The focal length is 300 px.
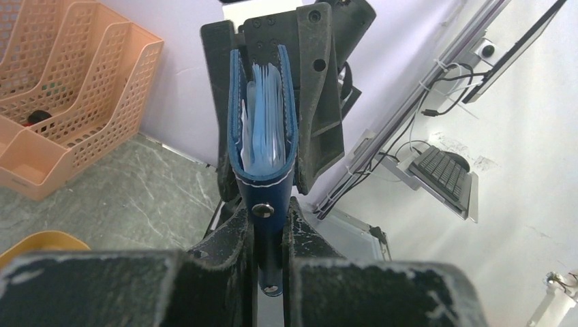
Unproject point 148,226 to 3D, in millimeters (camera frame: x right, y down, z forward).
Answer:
(-291, 128, 611)

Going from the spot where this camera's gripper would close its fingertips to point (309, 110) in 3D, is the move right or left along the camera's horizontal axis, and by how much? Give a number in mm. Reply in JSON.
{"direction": "right", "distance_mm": 18}

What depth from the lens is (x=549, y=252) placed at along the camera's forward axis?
1273 millimetres

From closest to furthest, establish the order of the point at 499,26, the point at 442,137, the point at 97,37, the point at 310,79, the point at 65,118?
1. the point at 310,79
2. the point at 65,118
3. the point at 97,37
4. the point at 499,26
5. the point at 442,137

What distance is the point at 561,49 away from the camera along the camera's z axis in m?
0.83

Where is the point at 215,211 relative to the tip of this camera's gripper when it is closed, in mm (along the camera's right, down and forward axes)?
(-174, 97, 583)

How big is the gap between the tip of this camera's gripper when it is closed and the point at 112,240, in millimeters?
530

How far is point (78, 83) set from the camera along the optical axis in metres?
0.72

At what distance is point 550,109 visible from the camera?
0.93 metres

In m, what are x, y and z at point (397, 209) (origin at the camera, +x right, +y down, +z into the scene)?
(0.430, 0.174, 1.161)

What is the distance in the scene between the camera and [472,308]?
31 mm

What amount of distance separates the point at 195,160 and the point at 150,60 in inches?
11.61

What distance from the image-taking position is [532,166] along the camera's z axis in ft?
3.45

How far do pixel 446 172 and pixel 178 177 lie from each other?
0.68m

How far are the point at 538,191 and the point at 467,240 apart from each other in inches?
12.79

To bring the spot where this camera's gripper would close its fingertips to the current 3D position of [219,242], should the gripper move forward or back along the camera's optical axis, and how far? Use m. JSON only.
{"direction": "back", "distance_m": 0.064}

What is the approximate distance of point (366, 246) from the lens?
94.5cm

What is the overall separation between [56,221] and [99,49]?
13.87 inches

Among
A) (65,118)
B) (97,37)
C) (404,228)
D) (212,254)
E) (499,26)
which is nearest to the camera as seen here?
(212,254)

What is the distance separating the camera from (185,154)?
0.84 meters

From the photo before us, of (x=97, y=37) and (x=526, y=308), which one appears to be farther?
(x=526, y=308)

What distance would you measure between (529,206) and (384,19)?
0.99m

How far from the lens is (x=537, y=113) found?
0.94m

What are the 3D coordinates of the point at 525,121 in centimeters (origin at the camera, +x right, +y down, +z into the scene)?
(78.0, -14.4, 95.8)

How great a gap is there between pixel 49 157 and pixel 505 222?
1519mm

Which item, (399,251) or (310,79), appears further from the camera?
(399,251)

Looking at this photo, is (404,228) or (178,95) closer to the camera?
(178,95)
